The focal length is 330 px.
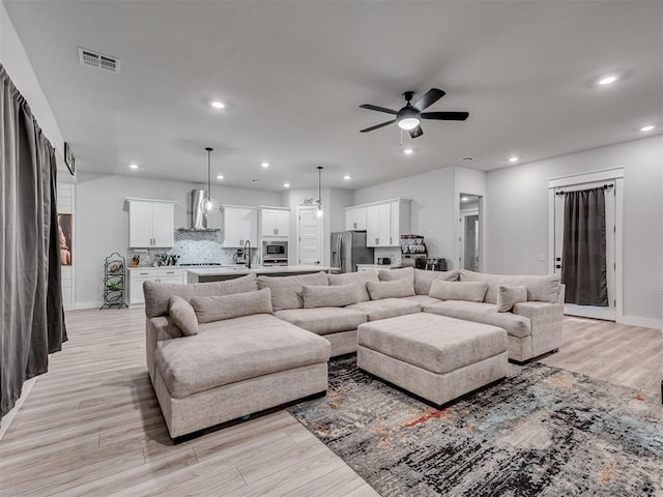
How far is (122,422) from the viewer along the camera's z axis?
7.59 ft

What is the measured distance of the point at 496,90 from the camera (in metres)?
3.38

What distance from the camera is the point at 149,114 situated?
3.94m

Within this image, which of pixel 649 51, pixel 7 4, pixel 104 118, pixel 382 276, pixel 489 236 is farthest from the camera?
pixel 489 236

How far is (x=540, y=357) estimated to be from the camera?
367 cm

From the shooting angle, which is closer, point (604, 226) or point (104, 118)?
point (104, 118)

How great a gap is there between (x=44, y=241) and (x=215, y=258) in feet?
18.5

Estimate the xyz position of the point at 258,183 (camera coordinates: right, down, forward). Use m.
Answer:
(-1.80, -1.60, 8.13)

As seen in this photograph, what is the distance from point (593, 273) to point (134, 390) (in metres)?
6.60

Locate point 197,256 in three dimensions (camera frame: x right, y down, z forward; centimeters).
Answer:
(-330, 19, 811)

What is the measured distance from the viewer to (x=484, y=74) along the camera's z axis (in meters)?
3.06

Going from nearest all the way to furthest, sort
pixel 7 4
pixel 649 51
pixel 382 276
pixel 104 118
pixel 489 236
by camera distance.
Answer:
pixel 7 4
pixel 649 51
pixel 104 118
pixel 382 276
pixel 489 236

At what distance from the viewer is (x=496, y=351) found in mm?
2871

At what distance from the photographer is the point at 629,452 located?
1958 mm

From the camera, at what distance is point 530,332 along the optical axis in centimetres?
347

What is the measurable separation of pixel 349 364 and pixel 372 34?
2997 millimetres

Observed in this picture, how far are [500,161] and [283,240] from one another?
5.38 m

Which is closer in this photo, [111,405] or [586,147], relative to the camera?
[111,405]

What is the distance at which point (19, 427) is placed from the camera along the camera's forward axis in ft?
7.39

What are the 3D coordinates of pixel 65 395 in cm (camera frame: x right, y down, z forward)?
(-222, 123, 276)

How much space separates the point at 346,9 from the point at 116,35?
1.76 m

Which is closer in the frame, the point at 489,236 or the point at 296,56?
the point at 296,56

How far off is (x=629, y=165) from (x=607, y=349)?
3.02m
